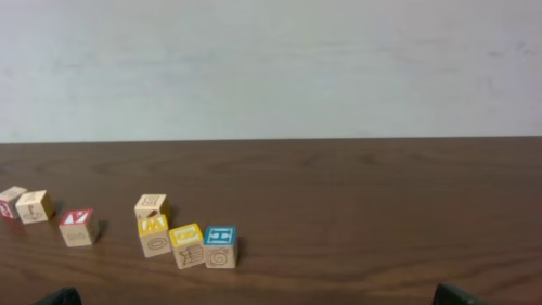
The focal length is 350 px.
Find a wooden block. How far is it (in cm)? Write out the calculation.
Position in the image: (34, 206)
Opposite edges: (32, 192), (37, 221)
Size in pixels = √((37 - 32)² + (221 - 192)²) = 29 px
Real size ≈ 3.6 cm
Depth = focal length · real size / size in pixels = 350 · 3.6 / 29 = 43.4 cm
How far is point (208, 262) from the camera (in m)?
0.343
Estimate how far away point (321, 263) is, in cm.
34.5
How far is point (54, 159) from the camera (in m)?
0.604
